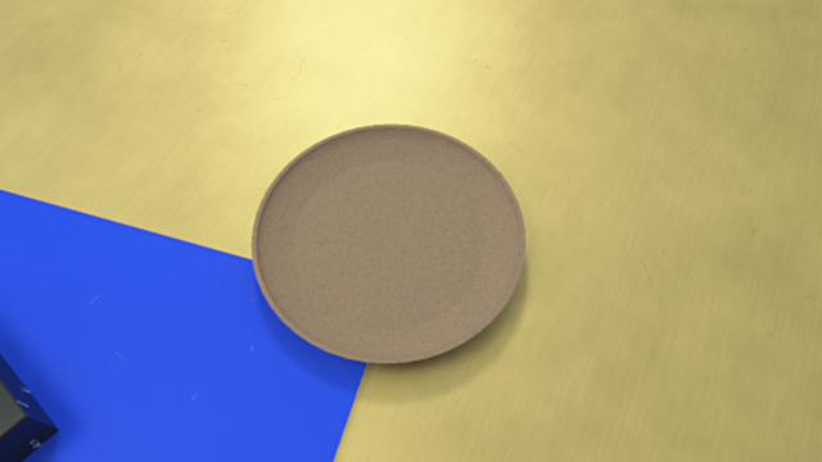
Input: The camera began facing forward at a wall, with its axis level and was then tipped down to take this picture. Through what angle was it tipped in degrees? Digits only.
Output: 60
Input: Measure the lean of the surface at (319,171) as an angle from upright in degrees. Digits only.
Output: 71
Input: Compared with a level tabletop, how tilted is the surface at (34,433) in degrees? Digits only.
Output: 90
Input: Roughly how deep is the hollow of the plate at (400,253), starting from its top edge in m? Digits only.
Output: 0.009
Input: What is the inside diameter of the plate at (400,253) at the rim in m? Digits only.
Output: 0.143
